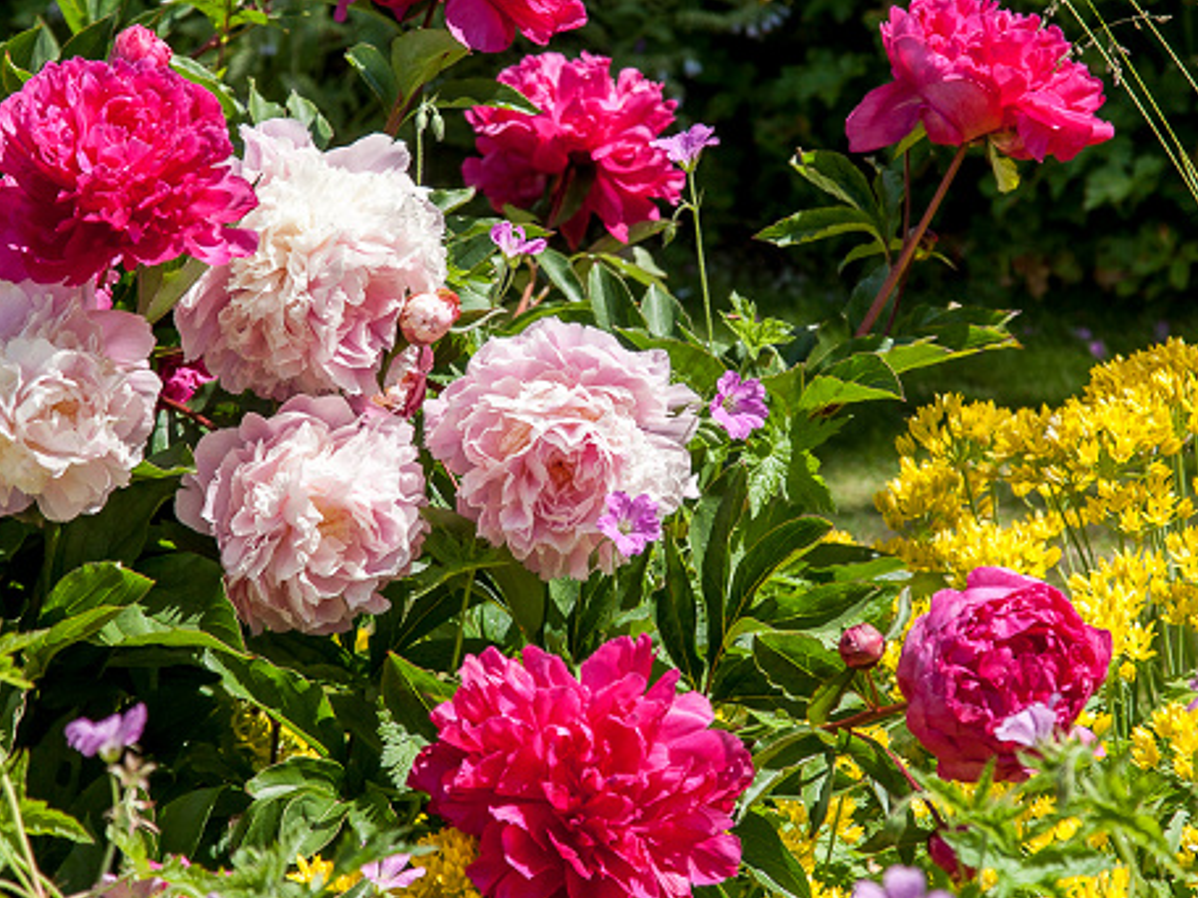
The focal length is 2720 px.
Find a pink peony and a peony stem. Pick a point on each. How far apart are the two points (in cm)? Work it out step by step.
Pink peony: pixel (101, 177), depth ≈ 122.9 cm
Peony stem: pixel (910, 248), depth ≈ 155.7 cm
Offset in the image plane ≈ 40.3 cm
Depth offset = 155.7 - 122.9 = 32.8 cm
Total distance = √(offset in the image plane² + depth offset²) = √(40.3² + 32.8²) = 52.0 cm
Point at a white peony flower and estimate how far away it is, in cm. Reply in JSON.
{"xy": [316, 269], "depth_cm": 130.3}
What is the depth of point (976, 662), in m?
1.243
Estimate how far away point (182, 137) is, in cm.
125.0
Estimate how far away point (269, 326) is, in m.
1.318
